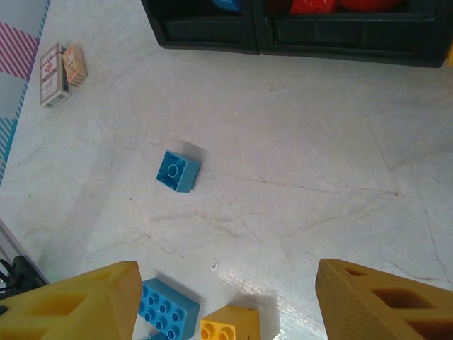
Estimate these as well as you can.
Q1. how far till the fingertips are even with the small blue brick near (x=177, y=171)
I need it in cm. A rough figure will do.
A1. About 17 centimetres along the axis.

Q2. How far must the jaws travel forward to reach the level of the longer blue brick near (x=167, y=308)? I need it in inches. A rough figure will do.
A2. 4 inches or so.

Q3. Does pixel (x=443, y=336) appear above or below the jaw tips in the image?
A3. Pixel (x=443, y=336) appears below the jaw tips in the image.

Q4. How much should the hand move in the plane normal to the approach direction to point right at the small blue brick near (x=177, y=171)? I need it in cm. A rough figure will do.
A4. In the gripper's own frame, pointing the fingers straight at the small blue brick near (x=177, y=171) calls for a shift of 5 centimetres to the left and 4 centimetres down.

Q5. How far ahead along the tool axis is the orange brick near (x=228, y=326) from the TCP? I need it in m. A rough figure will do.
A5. Around 0.06 metres to go.

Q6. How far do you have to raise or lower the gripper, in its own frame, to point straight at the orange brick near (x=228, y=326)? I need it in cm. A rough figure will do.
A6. For the arm to point straight at the orange brick near (x=228, y=326), its up/down shift in the gripper's frame is 12 centimetres down.

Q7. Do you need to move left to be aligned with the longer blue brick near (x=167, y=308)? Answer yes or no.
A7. yes

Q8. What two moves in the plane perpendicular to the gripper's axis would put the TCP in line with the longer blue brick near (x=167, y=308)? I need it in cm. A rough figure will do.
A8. It's 5 centimetres to the left and 15 centimetres down.

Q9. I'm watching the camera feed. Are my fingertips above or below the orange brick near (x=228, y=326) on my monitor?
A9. In the photo, the fingertips are above the orange brick near (x=228, y=326).

